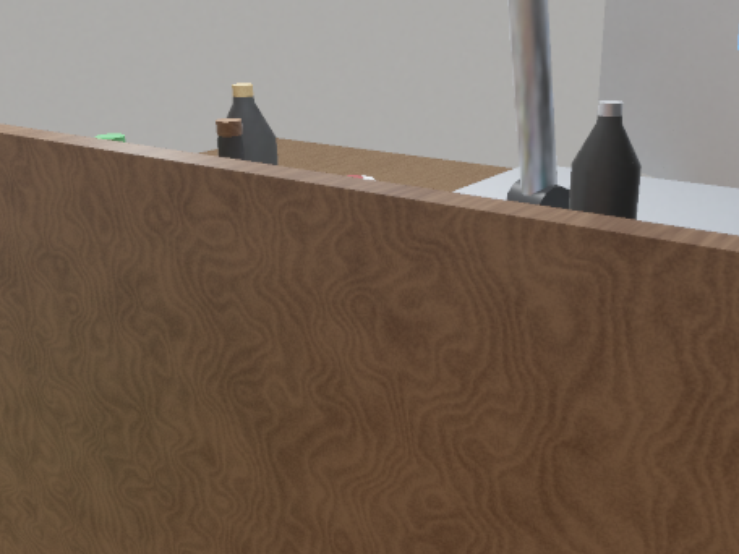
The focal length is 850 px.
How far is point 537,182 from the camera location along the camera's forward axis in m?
1.21

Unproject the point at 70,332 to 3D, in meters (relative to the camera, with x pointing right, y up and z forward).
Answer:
(-0.191, -0.036, 0.553)

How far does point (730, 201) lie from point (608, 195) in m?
0.90

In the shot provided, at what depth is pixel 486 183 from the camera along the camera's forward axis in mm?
2006

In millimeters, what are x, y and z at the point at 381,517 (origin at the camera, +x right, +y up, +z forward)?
(6, -122, 424)

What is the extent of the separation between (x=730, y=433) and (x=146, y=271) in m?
0.32

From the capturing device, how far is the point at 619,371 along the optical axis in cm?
31.9

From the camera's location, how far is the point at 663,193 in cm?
188.1

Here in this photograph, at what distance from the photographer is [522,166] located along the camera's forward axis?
1.22m

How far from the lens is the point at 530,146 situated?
1.20 metres

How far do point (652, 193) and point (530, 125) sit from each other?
2.669ft

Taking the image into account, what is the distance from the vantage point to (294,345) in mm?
427

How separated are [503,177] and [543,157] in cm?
87.7

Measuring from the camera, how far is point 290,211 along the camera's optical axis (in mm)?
402

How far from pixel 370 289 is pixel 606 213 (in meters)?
0.73

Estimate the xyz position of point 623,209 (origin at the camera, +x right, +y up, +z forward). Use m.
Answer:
(0.318, 0.085, 1.049)

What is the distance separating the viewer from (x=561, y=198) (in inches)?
47.96

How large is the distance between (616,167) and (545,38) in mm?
226
